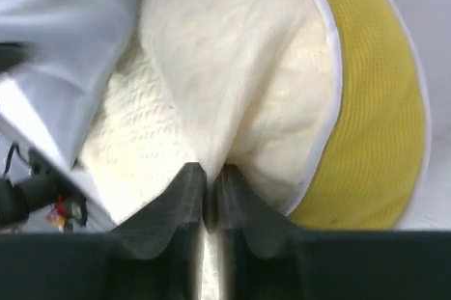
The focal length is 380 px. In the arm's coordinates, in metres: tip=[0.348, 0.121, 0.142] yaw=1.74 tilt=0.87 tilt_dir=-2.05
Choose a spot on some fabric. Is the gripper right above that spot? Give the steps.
Fabric: at (222, 72)
Spot straight below the gripper: (355, 97)
Offset right in the image ~ 0.005 m (as if seen from straight overhead; perspective puts the point's pixel left of the landing spot)
Offset up in the image ~ 0.041 m
Image right, in the arm's axes = (cos(yaw), sin(yaw)) = (cos(1.74), sin(1.74)) = (-0.168, 0.986)
Image up, in the arm's axes = (-sin(yaw), cos(yaw)) = (-0.986, -0.168)
Move = offset right * image right + offset up * image up = 0.005 * (-0.168, 0.986) + 0.041 * (-0.986, -0.168) = (-0.041, -0.002) m
New position = tip + move = (0.348, 0.121) + (-0.041, -0.002) = (0.307, 0.119) m
Length of the move = sqrt((-0.041)**2 + (-0.002)**2) = 0.041 m
Lined up (within 0.02 m)? 0.041 >= 0.02, so no
